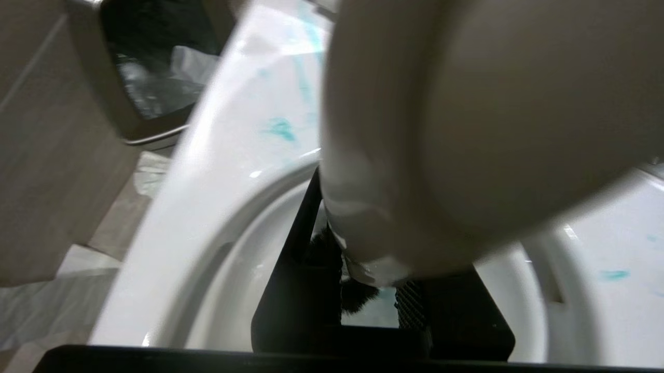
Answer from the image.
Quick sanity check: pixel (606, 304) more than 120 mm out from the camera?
Yes
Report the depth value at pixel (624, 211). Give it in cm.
The camera is 21.9 cm from pixel (624, 211).
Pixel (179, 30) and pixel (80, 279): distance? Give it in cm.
Estimated: 42.9 cm.
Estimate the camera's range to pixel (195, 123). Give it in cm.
Close to 23.7 cm.
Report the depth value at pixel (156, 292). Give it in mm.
232 mm or so.
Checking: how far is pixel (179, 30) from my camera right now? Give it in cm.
Approximately 47.8 cm.
